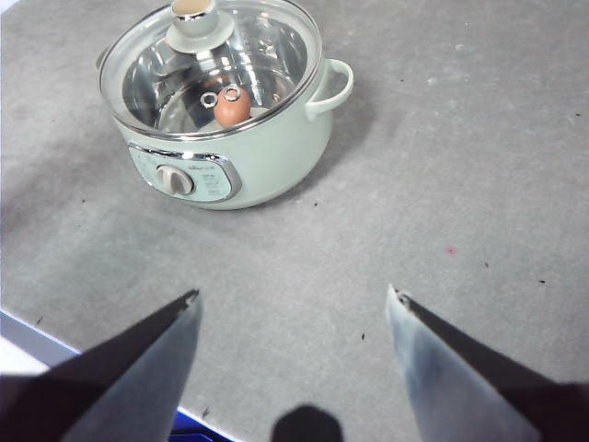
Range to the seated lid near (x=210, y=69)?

0.512 m

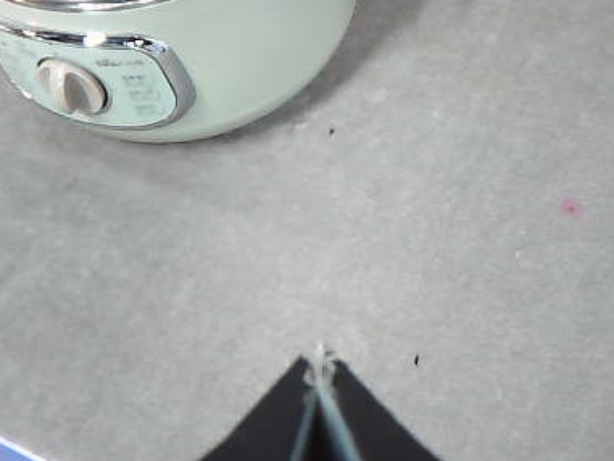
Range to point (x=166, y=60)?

0.393 m

